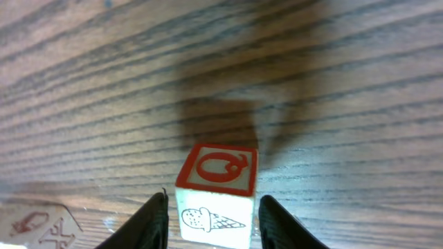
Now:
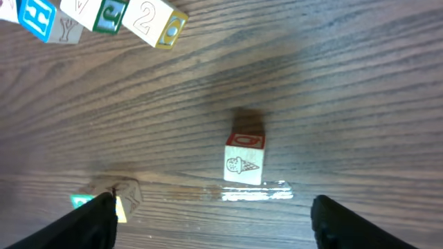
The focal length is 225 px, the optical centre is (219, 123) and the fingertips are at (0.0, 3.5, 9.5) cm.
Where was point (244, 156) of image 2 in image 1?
[215, 206]
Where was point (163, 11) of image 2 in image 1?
out of view
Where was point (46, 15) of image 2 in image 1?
out of view
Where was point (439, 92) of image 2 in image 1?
out of view
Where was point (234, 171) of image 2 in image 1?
[198, 228]
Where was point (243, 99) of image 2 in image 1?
[212, 82]
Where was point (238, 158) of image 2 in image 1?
[203, 210]
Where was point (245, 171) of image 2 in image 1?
[219, 229]
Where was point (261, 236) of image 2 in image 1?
out of view
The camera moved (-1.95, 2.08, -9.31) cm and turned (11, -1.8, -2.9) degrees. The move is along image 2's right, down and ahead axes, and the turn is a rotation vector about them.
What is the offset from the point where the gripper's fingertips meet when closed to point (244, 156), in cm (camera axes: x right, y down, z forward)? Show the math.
Same point in image 1: (215, 206)
Lens distortion: small
With the camera's turn undone = (215, 206) rotated by (-11, 1.8, 2.9) degrees = (216, 259)
Disparity in y = 259 - 156 = 103 px
Pixels from centre = 259 - 123 = 136 px
Depth = (focal length * move down - pixels from centre * move ahead) / disparity = (225 * 2.08 - 136 * (-9.31)) / 103 = (468 - (-1266.16)) / 103 = 1734.16 / 103 = 16.8 cm
Right of the camera = (x - centre x) * depth / focal length = (244 - 219) * 16.8 / 225 = 1.9 cm
Down from the camera = (y - centre y) * depth / focal length = (156 - 123) * 16.8 / 225 = 2.5 cm
Offset = (right, down, depth) - fingertips = (1.9, 2.5, 16.8) - (0.0, 3.5, 9.5) = (1.9, -1.0, 7.3) cm
Is that point where the fingertips would close? no
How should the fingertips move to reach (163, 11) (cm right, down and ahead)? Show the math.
Same point in image 1: out of view, so can't triangulate
Estimated depth ~ 15.0 cm
Right of the camera = (x - centre x) * depth / focal length = (163 - 219) * 15.0 / 225 = -3.7 cm
Down from the camera = (y - centre y) * depth / focal length = (11 - 123) * 15.0 / 225 = -7.5 cm
Offset = (right, down, depth) - fingertips = (-3.7, -7.5, 15.0) - (0.0, 3.5, 9.5) = (-3.7, -11.0, 5.5) cm
Is that point where the fingertips would close? no
